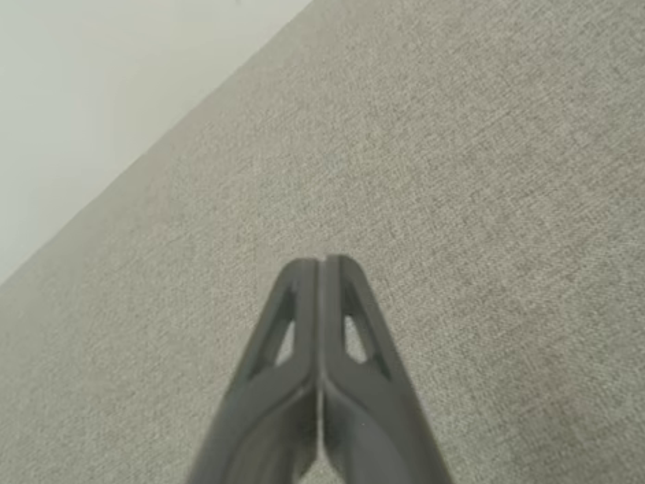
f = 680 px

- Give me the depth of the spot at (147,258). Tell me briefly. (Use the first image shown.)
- Looks like 343 mm.
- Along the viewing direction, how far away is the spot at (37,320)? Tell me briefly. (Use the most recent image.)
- I'd estimate 406 mm.
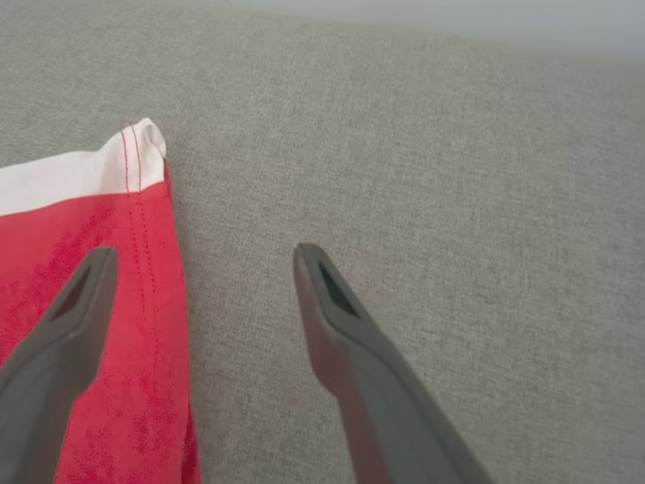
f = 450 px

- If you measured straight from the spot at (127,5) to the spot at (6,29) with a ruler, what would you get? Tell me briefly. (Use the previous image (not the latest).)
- They're about 113 mm apart.
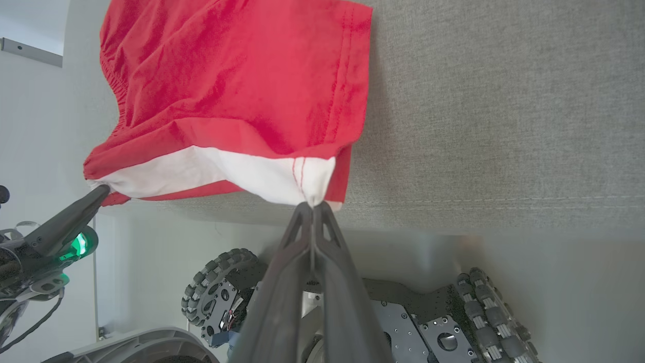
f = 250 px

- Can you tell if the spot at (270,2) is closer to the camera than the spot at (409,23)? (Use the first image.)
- No.
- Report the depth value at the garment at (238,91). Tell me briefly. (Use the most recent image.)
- 214 mm, roughly.
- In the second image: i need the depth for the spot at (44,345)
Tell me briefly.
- Depth: 70 mm.
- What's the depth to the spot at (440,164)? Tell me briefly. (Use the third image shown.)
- It's 171 mm away.
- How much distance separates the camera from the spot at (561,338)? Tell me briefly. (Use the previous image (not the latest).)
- Depth: 188 mm.
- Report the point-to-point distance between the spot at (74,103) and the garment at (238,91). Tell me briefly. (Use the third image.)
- The distance is about 360 mm.
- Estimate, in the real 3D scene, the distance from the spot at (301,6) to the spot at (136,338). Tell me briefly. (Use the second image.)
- I'd say 375 mm.
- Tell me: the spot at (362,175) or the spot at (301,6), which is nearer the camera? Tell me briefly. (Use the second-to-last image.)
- The spot at (362,175) sits closer.
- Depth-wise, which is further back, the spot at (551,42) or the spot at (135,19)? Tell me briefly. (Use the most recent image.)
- The more distant is the spot at (135,19).
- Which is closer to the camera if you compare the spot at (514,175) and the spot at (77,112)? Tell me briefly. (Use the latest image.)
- The spot at (514,175), I think.
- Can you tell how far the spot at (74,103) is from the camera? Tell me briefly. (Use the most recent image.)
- Looks like 379 mm.
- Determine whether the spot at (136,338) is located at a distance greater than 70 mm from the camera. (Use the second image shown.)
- Yes.
